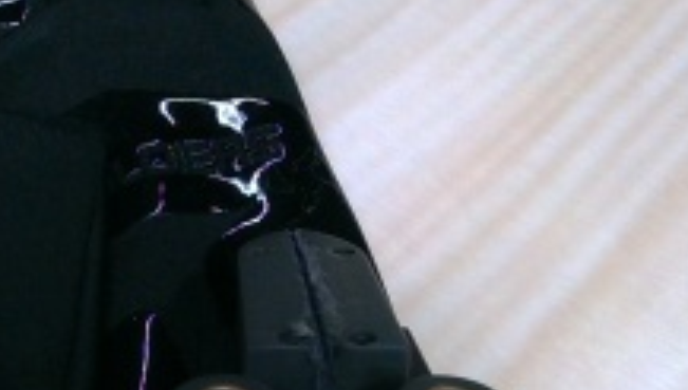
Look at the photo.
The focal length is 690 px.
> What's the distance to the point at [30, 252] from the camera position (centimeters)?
9.3
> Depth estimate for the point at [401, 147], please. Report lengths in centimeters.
13.7
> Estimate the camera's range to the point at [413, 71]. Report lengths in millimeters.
146
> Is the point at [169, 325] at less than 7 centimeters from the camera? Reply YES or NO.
NO.
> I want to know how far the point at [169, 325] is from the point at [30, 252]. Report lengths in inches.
0.9
